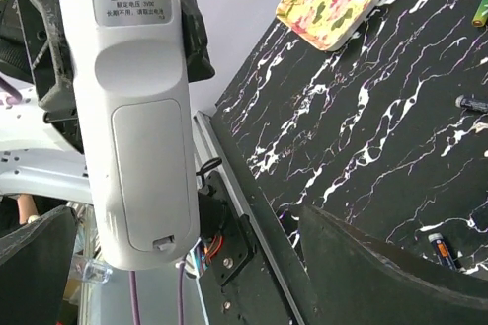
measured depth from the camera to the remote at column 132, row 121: 14.3 centimetres
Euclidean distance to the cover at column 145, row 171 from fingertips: 2.4 centimetres
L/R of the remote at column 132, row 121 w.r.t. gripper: Left
